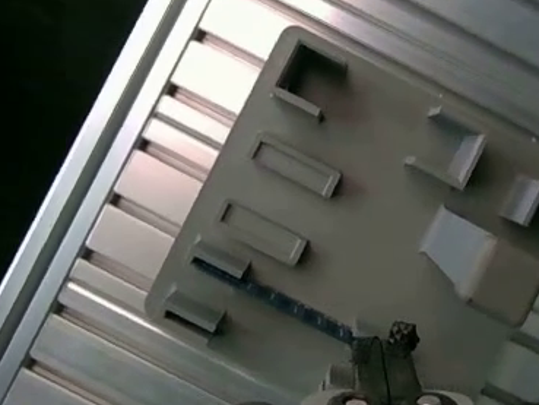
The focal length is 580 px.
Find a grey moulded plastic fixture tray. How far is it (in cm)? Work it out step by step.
Pixel: (367, 201)
Opposite edges: (300, 387), (452, 95)
Apparent size = sqrt((452 - 300)**2 + (387 - 95)**2) = 329 px
Physical size ~ 21.1 cm
Depth = focal length * physical size / apparent size = 580 * 21.1 / 329 = 37.2 cm
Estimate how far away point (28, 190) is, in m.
1.213
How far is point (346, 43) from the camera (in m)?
0.379
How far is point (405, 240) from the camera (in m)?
0.369
